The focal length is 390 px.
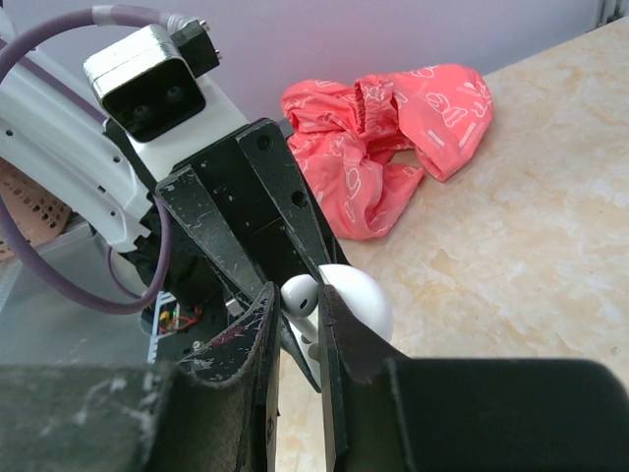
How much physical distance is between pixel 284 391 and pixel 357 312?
1.022ft

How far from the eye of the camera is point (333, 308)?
114 millimetres

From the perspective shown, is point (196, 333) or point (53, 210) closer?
point (196, 333)

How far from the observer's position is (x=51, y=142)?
312mm

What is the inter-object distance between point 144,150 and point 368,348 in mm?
165

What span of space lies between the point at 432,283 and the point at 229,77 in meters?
0.471

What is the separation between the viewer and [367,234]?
1.588 ft

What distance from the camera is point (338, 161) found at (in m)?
0.495

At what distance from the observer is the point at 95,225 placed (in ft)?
1.298

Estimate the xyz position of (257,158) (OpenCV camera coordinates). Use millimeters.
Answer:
(-28, -39, 186)

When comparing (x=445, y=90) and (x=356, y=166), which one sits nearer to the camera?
(x=356, y=166)

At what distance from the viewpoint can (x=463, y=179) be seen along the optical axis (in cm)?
52.1

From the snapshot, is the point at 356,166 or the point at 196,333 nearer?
the point at 356,166

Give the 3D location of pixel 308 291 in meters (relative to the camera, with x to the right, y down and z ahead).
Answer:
(-0.002, 0.019, 0.141)

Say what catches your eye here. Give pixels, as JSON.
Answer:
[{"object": "purple cable", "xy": [44, 32]}]

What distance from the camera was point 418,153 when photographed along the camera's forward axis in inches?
20.96

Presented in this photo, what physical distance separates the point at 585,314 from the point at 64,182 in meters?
0.511

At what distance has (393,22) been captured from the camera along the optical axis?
0.625 meters
